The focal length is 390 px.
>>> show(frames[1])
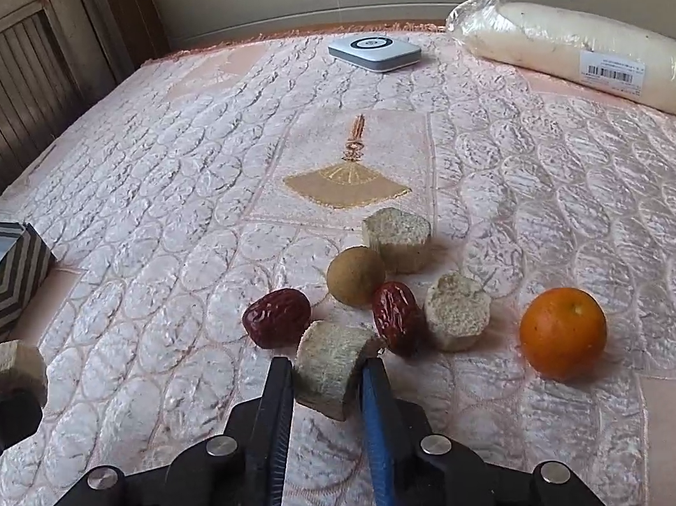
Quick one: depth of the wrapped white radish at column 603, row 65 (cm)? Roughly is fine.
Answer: 23 cm
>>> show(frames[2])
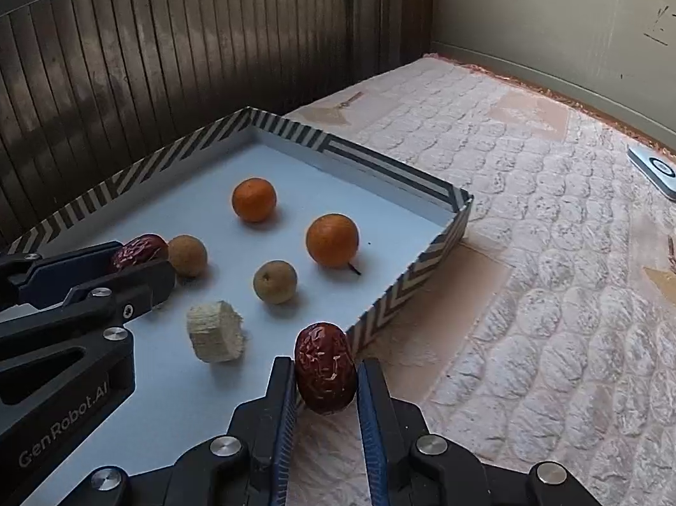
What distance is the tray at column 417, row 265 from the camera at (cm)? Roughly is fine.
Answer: 20 cm
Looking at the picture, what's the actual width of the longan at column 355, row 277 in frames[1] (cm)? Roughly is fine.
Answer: 2 cm
